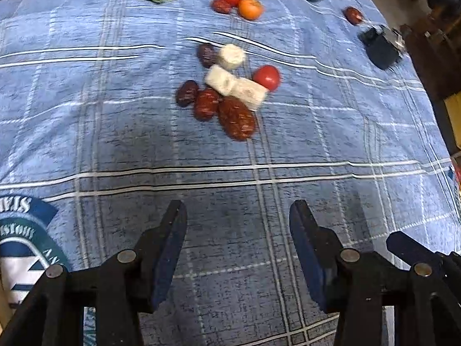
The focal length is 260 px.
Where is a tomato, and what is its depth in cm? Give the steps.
Pixel: (266, 75)
Edges: (257, 69), (279, 83)
Apparent span = sqrt((279 - 257)^2 + (83 - 69)^2) = 26 px
Real span: about 2.7 cm
Depth = focal length * real span / apparent span = 260 * 2.7 / 26 = 27.0 cm
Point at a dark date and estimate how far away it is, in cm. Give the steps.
Pixel: (236, 119)
Edges: (220, 103), (251, 135)
Apparent span = sqrt((251 - 220)^2 + (135 - 103)^2) = 45 px
Real span: about 4.0 cm
Depth = focal length * real span / apparent span = 260 * 4.0 / 45 = 23.1 cm
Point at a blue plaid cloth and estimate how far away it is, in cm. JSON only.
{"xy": [81, 66], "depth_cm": 21.6}
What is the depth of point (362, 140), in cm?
29.1
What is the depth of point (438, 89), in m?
1.898
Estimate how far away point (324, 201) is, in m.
0.240
